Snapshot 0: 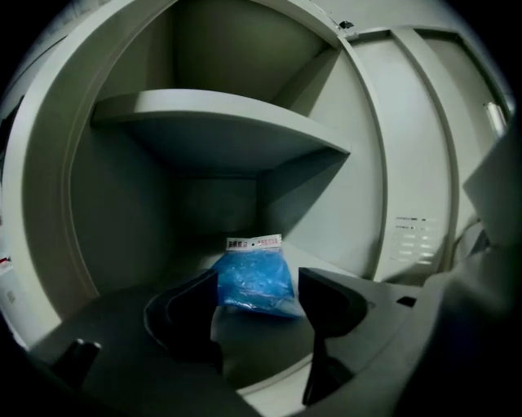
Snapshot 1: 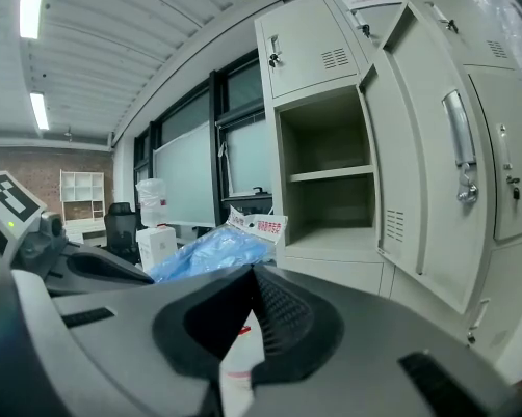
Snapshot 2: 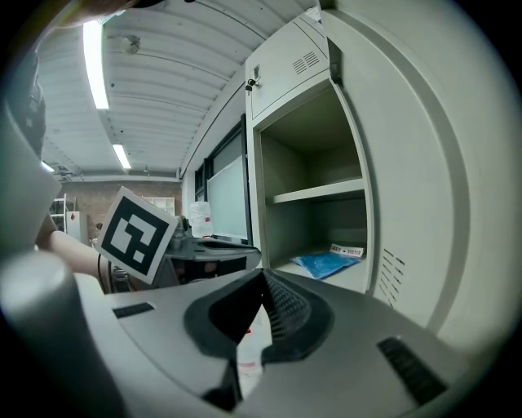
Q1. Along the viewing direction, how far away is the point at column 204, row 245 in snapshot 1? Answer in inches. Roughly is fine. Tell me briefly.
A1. 8 inches.

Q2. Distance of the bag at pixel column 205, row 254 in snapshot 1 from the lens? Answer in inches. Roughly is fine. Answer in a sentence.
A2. I'd say 8 inches.

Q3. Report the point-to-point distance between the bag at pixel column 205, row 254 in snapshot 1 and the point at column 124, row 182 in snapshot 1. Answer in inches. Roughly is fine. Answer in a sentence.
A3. It comes to 158 inches.

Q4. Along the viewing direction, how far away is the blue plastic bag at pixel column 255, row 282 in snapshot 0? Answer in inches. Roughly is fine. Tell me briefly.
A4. 6 inches or so.

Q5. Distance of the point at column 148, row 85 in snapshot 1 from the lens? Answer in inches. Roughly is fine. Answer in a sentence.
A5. I'd estimate 66 inches.

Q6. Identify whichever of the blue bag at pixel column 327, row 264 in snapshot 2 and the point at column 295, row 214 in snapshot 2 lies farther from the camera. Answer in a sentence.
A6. That would be the point at column 295, row 214 in snapshot 2.

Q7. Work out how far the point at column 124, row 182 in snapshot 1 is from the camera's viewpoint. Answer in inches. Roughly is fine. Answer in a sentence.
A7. The depth is 110 inches.

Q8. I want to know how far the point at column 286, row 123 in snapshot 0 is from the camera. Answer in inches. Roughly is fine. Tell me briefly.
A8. 4 inches from the camera.

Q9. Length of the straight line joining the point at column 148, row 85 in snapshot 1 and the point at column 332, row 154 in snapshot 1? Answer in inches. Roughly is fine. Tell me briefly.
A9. About 113 inches, straight-line.

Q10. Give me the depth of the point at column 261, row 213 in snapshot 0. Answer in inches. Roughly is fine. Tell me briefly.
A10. About 18 inches.

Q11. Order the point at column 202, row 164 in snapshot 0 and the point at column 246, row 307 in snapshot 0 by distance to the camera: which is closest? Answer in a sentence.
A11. The point at column 246, row 307 in snapshot 0 is closest.

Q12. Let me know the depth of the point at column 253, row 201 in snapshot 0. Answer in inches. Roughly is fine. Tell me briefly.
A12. Close to 19 inches.

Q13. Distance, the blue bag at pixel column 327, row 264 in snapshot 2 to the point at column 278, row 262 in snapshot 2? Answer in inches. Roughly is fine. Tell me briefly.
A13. About 6 inches apart.

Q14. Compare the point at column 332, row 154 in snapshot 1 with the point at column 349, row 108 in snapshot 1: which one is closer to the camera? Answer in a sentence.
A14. The closer one is the point at column 349, row 108 in snapshot 1.

